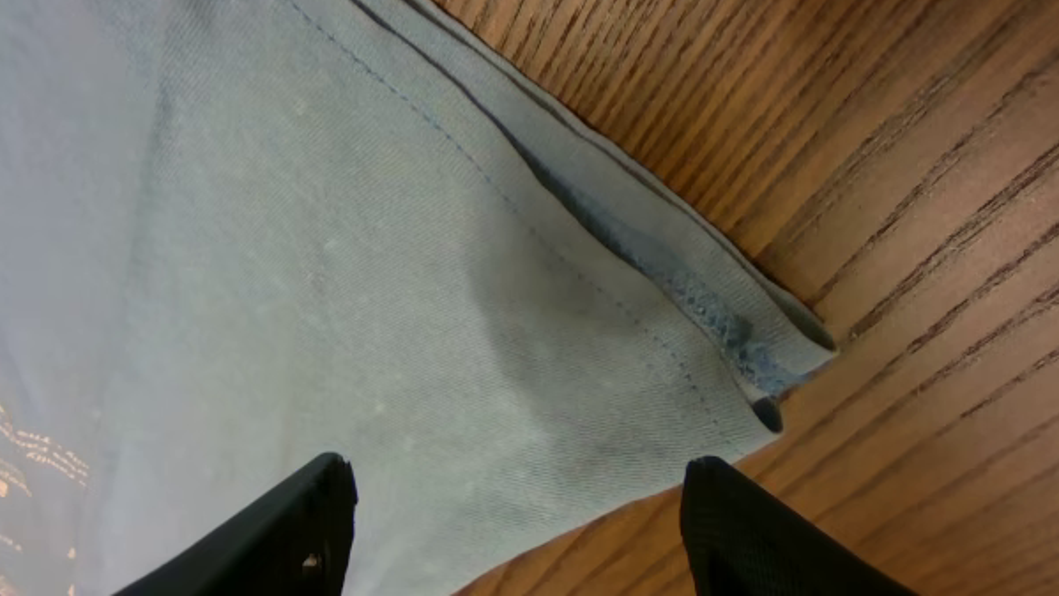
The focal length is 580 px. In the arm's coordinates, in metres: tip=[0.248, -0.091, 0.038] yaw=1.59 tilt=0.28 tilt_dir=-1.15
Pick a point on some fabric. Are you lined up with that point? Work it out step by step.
Fabric: pixel (315, 250)
Where the gripper would land: (569, 327)
Gap right in the image ≈ -0.066 m
Gap up in the image ≈ 0.009 m
Image right, in the arm's axes = (cos(yaw), sin(yaw)) = (cos(1.59), sin(1.59)) = (-0.019, 1.000)
Image up, in the arm's axes = (-sin(yaw), cos(yaw)) = (-1.000, -0.019)
Move = gap right × image right + gap up × image up = -0.066 × (-0.019, 1.000) + 0.009 × (-1.000, -0.019) = (-0.008, -0.066) m
Goal = tip + move = (0.248, -0.091) + (-0.008, -0.066) = (0.240, -0.157) m
Length of the move = √((-0.008)² + (-0.066)²) = 0.066 m
Lined up (within 0.02 m)? 0.066 ≥ 0.02, so no
